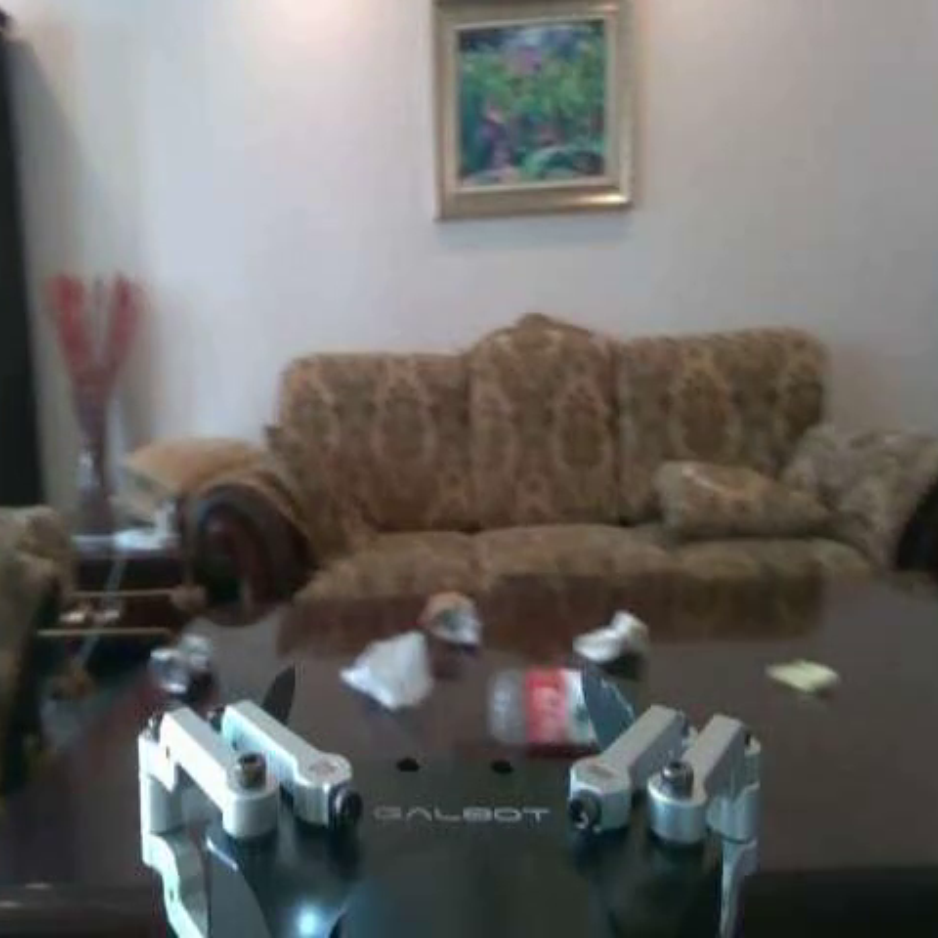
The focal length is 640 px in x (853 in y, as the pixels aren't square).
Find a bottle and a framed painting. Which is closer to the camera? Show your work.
Bottle: pixel (538, 712), depth ≈ 75.9 cm
Framed painting: pixel (532, 77), depth ≈ 254.6 cm
Compare the depths: 75.9 < 254.6
Closer: bottle
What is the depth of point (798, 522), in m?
1.834
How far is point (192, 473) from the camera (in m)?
2.231
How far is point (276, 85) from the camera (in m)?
2.630
